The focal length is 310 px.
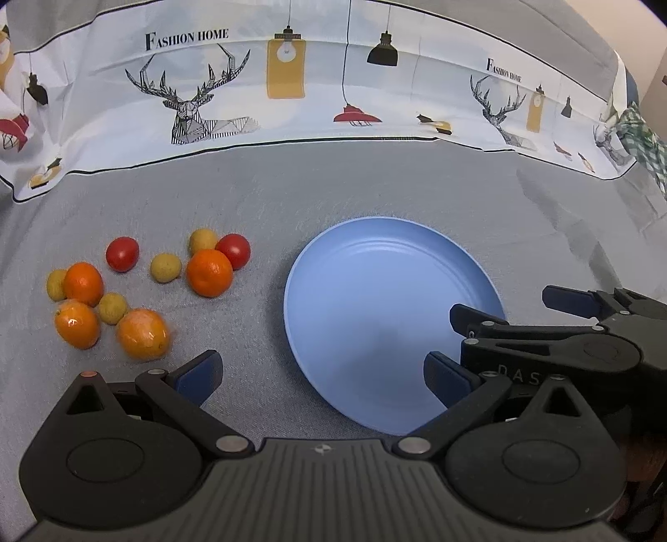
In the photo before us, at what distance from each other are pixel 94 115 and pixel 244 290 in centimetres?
39.5

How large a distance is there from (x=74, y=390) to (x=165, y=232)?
23.1 cm

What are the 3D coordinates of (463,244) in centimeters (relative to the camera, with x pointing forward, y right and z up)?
(32.5, 15.4, 3.8)

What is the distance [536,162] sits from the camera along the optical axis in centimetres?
50.1

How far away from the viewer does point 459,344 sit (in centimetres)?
25.0

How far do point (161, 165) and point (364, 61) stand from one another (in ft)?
1.19

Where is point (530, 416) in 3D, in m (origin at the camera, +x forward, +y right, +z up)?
(0.061, 0.052, -0.035)

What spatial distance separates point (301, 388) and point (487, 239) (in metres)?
0.28

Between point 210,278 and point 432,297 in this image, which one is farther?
point 432,297

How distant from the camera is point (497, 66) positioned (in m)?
0.46

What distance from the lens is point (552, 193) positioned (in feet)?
1.45

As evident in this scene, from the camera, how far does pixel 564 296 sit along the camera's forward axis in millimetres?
176

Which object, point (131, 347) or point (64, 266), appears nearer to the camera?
point (131, 347)

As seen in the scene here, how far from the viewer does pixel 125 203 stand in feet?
0.91

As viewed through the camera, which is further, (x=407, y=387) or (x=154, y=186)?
(x=154, y=186)

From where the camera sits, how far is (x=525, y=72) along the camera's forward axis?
0.48m

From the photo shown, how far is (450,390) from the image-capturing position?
107mm

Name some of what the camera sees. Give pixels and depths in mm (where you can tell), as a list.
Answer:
- printed cloth [292, 83]: 422 mm
- green checked cloth [641, 137]
- empty blue plate [374, 283]: 271 mm
